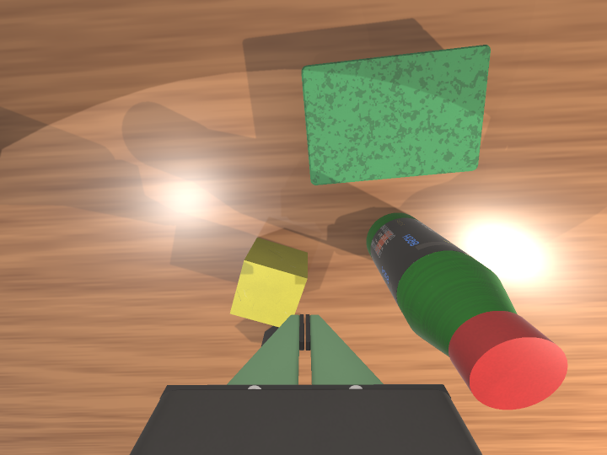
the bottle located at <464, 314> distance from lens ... 9.4 cm
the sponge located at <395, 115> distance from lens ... 14.3 cm
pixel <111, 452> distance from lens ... 28.1 cm
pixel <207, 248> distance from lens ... 20.4 cm
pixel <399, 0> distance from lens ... 15.2 cm
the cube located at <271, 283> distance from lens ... 16.5 cm
